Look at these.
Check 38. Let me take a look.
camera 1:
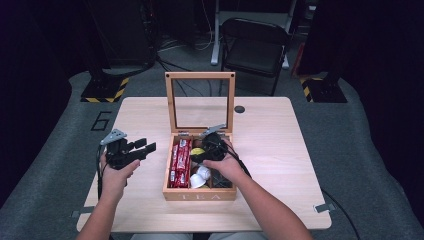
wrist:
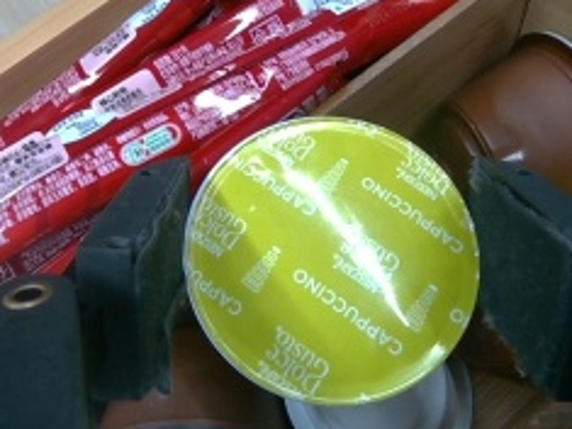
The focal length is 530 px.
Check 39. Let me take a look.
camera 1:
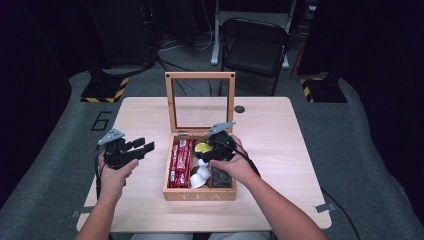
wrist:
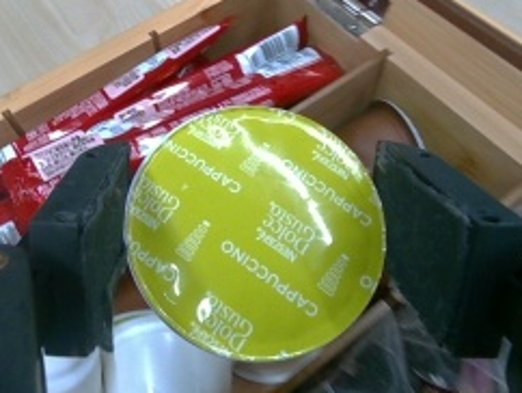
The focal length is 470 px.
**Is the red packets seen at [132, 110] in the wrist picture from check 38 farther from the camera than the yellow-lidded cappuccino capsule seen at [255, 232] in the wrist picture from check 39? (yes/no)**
yes

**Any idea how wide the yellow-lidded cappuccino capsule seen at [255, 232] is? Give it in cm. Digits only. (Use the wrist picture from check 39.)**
4.7

